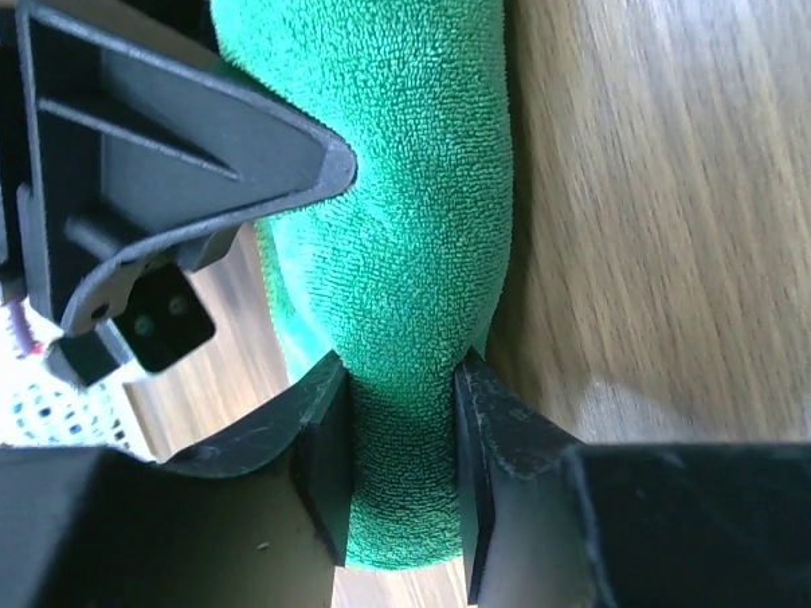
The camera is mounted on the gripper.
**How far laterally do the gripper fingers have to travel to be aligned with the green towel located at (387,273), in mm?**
Left by 3mm

